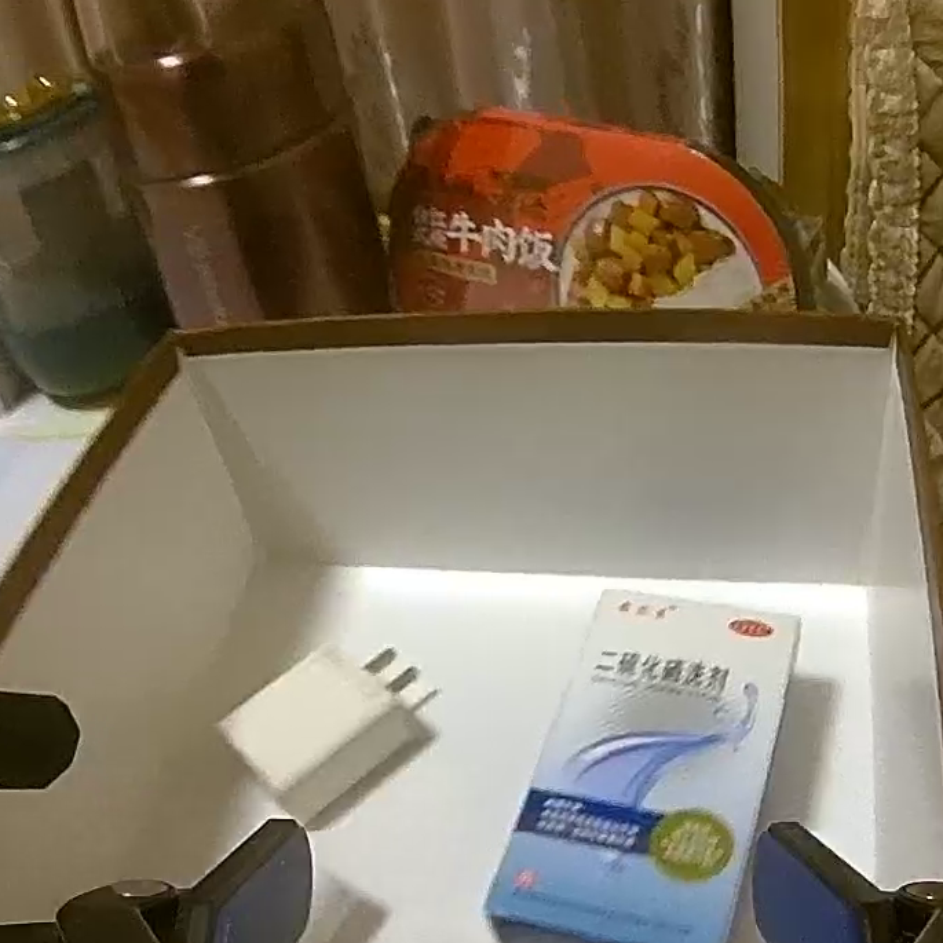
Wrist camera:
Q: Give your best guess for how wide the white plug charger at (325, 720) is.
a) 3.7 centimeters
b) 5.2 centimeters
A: b)
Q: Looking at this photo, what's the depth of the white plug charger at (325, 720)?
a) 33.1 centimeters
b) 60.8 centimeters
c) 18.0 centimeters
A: a)
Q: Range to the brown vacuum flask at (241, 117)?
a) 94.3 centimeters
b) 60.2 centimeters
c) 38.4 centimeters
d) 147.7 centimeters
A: c)
